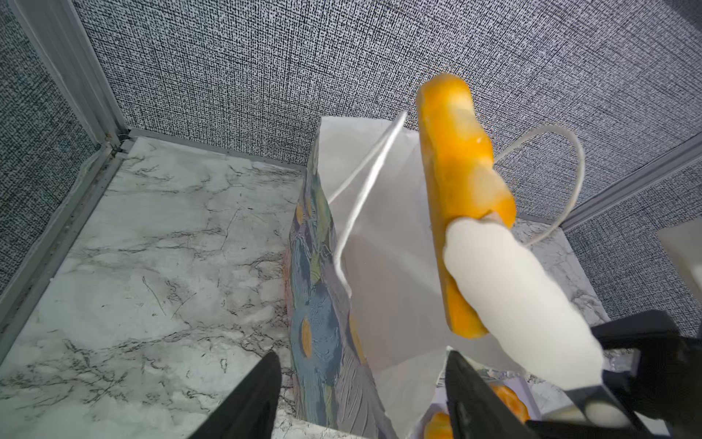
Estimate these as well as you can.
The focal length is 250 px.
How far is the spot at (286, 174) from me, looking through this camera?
The depth is 502 mm.
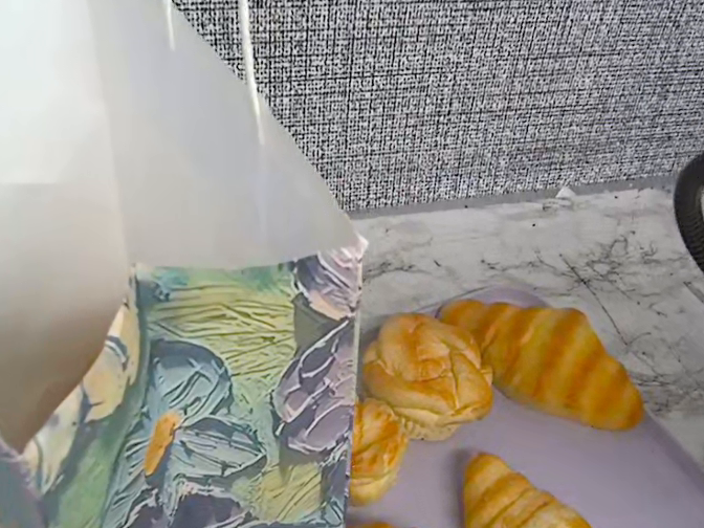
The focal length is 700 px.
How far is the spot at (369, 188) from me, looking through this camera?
The depth is 669 mm.
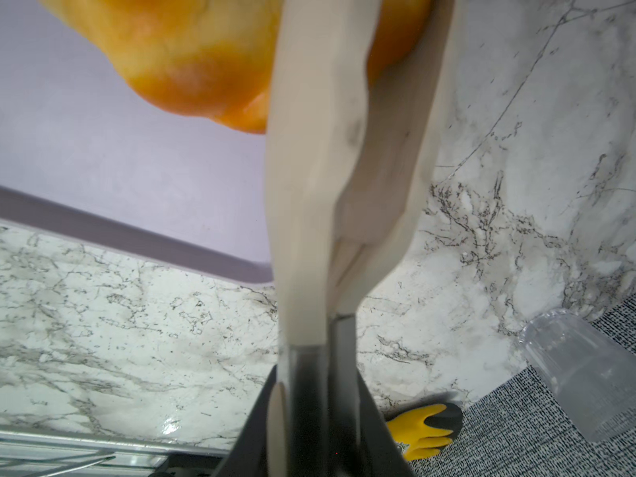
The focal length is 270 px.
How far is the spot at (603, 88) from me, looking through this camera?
The depth is 163 mm.
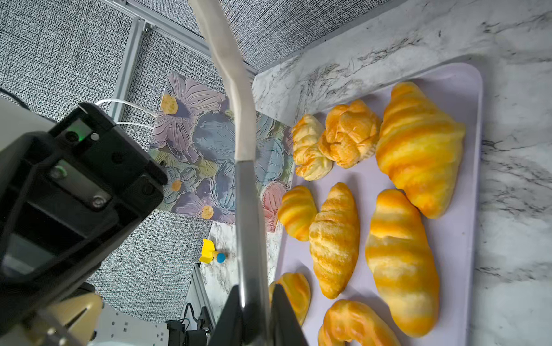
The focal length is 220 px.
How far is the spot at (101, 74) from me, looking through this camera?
The depth is 620 mm.
